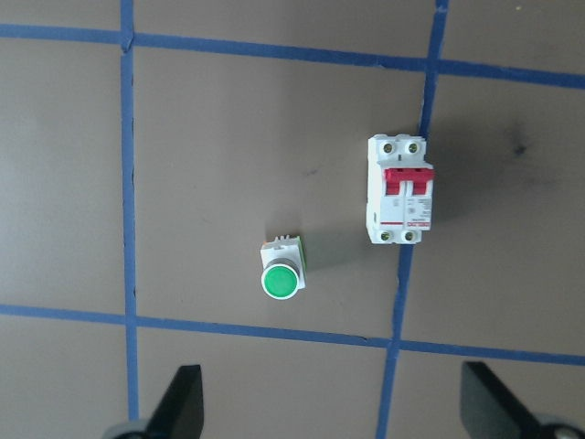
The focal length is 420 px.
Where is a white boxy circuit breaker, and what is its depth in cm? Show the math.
Position in the image: (398, 209)
Opposite edges: (398, 242), (401, 134)
Size in the image = sqrt((401 - 398)^2 + (242 - 134)^2) = 108 px
Actual size ≈ 7.8 cm
Distance = focal length * actual size / size in the image = 420 * 7.8 / 108 = 30.3 cm
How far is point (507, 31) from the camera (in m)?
0.32
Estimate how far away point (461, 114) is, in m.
0.33
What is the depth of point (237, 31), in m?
0.32
